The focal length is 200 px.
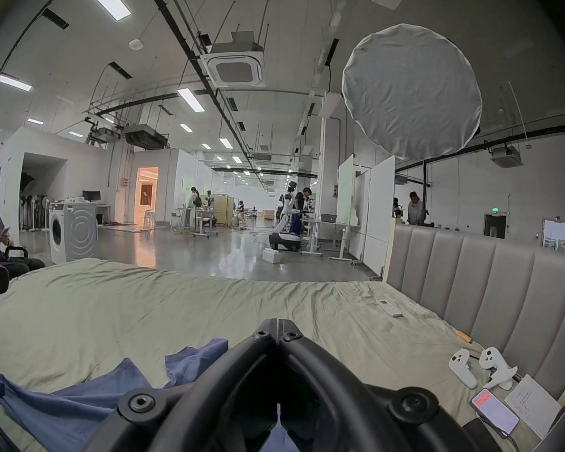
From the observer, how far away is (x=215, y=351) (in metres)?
0.38

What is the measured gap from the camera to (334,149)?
5938 millimetres

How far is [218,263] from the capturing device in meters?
2.98

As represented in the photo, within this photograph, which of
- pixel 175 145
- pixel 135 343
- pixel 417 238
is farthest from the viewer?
pixel 175 145

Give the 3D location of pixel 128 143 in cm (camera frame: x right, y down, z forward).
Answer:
(-553.5, -310.3, 537.3)

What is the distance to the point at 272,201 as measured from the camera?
311.36 inches

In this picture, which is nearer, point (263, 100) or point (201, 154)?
point (263, 100)

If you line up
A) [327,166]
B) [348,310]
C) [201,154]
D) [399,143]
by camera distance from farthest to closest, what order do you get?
[201,154] > [327,166] > [399,143] > [348,310]

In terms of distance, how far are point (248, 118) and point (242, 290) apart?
25.750 feet

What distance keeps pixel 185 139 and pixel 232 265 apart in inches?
262.16

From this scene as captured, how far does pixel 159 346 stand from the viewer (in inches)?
15.01

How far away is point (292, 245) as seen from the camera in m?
4.27

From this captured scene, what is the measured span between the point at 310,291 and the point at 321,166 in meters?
5.60

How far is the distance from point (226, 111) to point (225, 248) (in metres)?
5.00

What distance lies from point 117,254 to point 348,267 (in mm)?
4229

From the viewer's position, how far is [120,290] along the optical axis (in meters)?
0.62

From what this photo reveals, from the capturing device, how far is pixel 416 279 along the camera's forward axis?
2.552ft

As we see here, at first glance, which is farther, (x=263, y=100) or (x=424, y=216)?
(x=263, y=100)

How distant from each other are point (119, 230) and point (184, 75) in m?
4.94

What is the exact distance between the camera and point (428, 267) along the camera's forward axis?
71.1 cm

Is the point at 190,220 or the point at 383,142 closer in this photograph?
the point at 383,142

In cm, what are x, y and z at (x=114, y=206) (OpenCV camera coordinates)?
(-606.7, -81.1, 548.4)

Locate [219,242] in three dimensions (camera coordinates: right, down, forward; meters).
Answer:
(-1.582, 0.405, 4.772)
